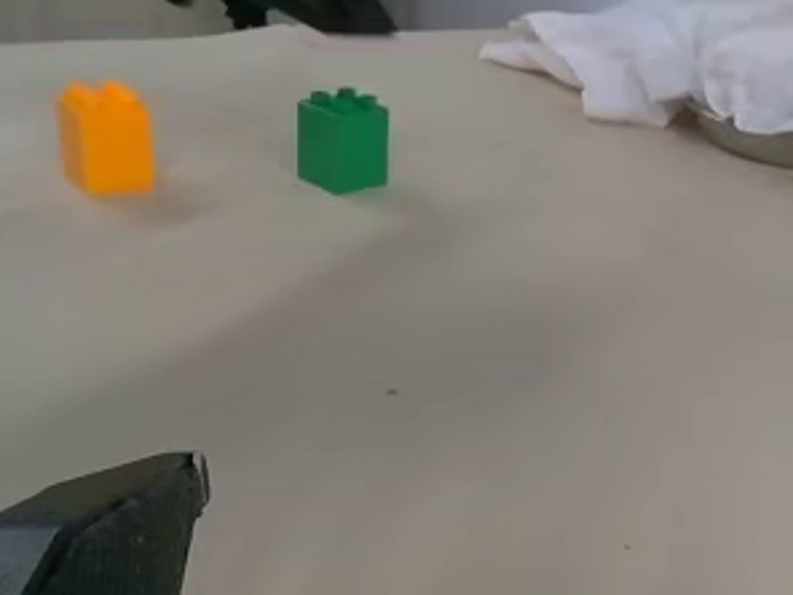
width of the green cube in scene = 4.4 cm.
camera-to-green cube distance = 49.3 cm.
